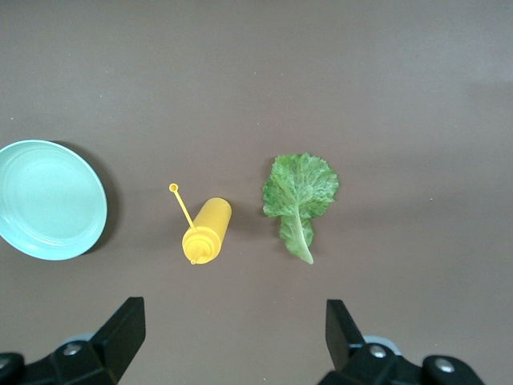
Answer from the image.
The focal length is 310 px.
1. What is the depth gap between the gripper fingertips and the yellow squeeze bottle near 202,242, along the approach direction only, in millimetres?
197 millimetres
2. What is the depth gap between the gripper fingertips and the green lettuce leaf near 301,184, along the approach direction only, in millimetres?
325 millimetres
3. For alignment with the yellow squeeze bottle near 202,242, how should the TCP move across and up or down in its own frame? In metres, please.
Left 0.053 metres / down 0.020 metres
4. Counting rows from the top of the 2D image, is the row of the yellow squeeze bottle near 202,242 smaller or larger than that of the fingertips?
Smaller
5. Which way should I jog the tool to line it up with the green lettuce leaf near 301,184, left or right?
Right
